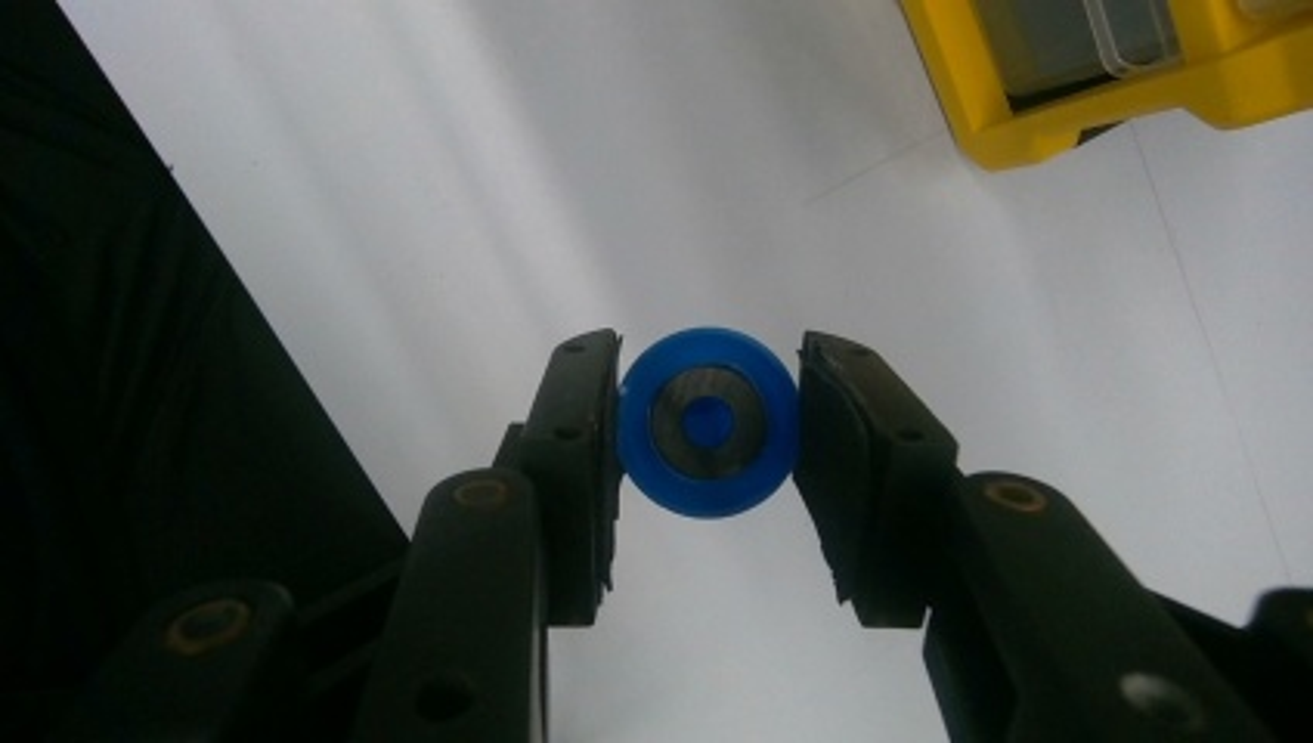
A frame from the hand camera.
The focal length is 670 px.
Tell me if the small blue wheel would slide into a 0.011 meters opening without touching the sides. no
